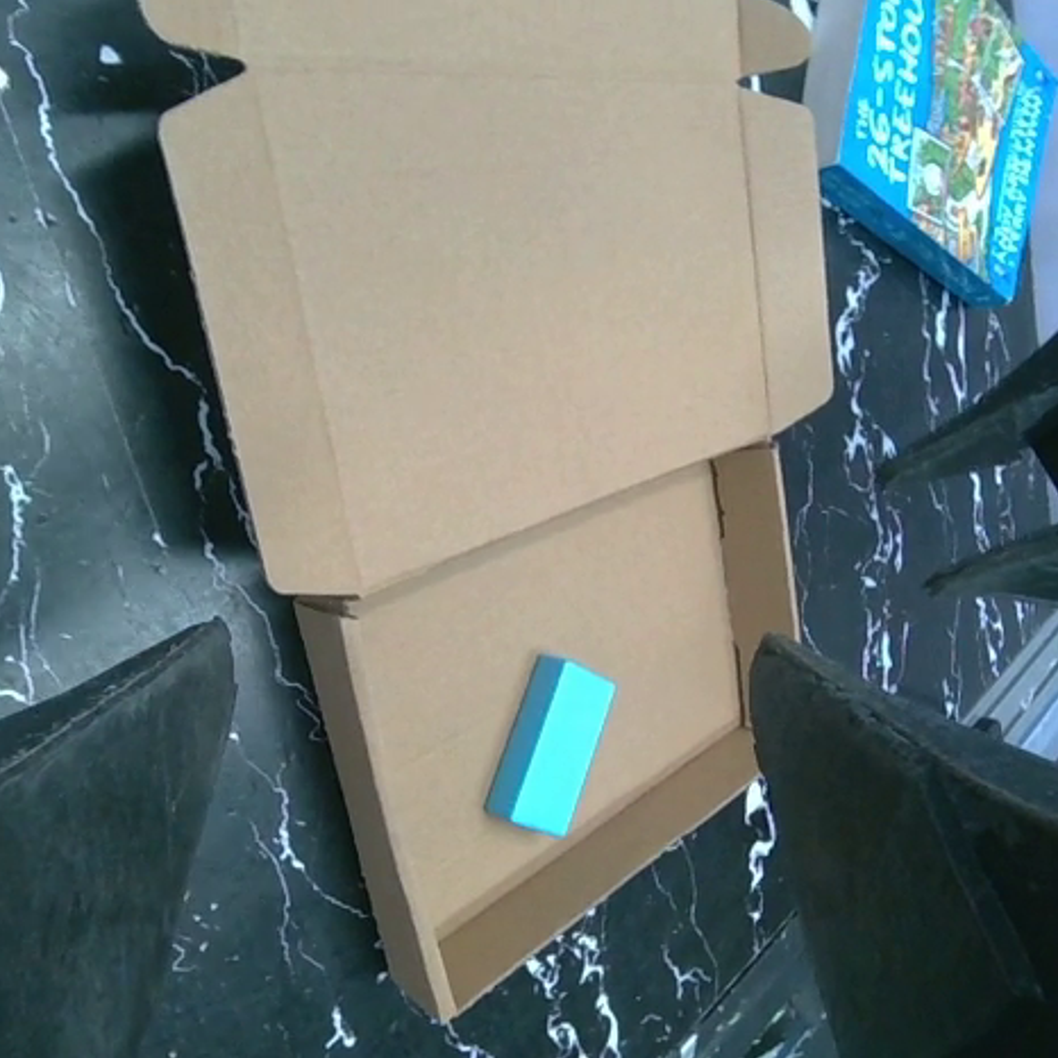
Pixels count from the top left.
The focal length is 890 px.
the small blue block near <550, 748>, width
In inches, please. 1.2 inches
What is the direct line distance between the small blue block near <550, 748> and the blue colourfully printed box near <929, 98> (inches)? 14.3 inches
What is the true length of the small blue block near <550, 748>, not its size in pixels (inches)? 2.2 inches
